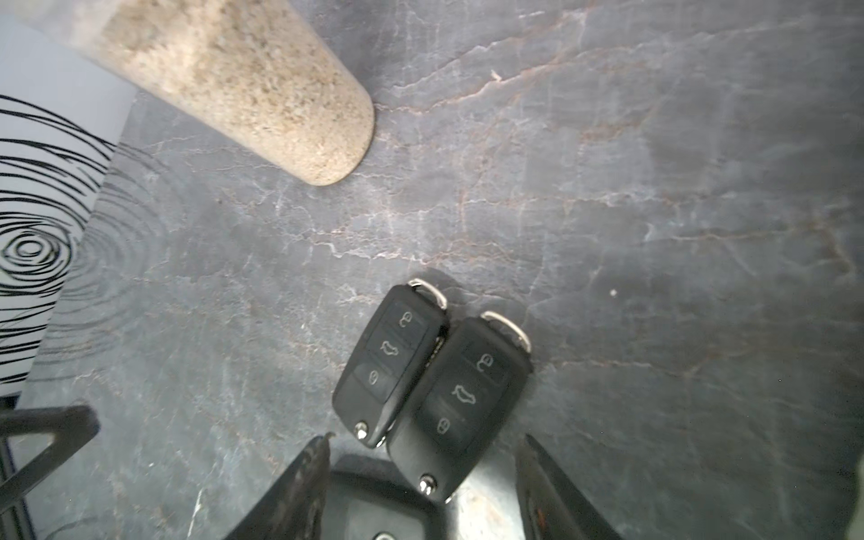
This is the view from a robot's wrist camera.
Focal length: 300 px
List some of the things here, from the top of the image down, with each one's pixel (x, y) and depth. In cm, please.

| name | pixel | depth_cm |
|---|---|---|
| clear container of grain | [255, 72] | 11.0 |
| black car key fob | [389, 357] | 12.7 |
| black car key fob | [464, 398] | 11.1 |
| black car key fob | [356, 507] | 12.3 |

